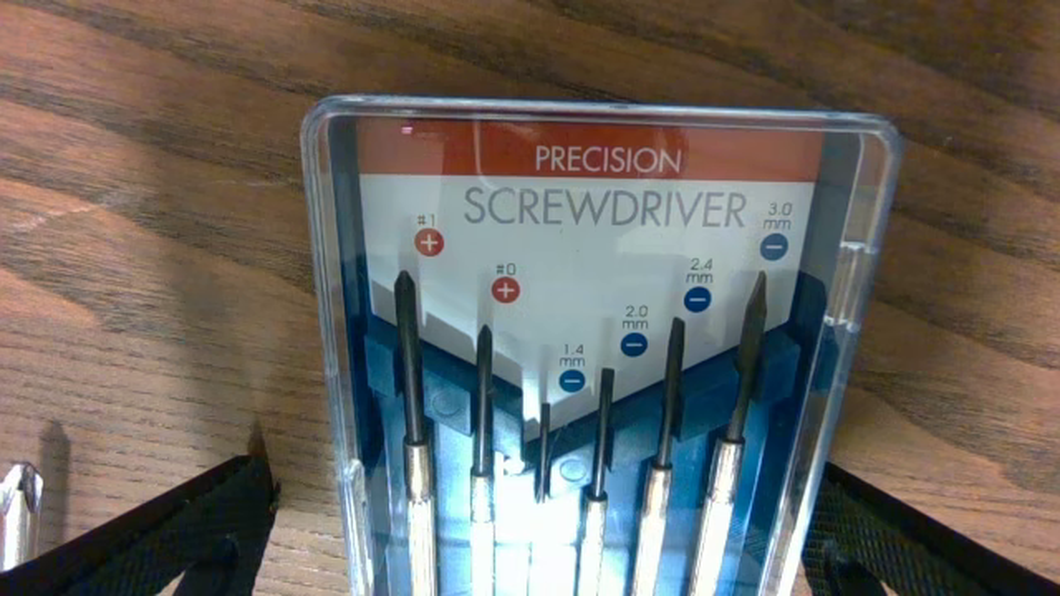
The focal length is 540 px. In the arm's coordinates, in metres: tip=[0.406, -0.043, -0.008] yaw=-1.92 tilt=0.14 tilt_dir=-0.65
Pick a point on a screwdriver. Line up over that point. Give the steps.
Screwdriver: at (726, 462)
Going straight down, the gripper lands at: (529, 489)
Offset right in the picture: about 0.032 m
Offset up in the picture: about 0.009 m
Picture right, in the arm's axes = (cos(yaw), sin(yaw)) = (cos(-1.92), sin(-1.92)) = (-0.342, -0.940)
Picture up, in the arm's axes = (-sin(yaw), cos(yaw)) = (0.940, -0.342)
Move = offset right * picture right + offset up * picture up = 0.032 * (-0.342, -0.940) + 0.009 * (0.940, -0.342) = (-0.002, -0.033) m
Target = tip + move = (0.406, -0.043) + (-0.002, -0.033) = (0.404, -0.076) m
Length of the move = sqrt((-0.002)^2 + (-0.033)^2) = 0.033 m
Lined up before moving (within 0.02 m)? 0.033 >= 0.02, so no
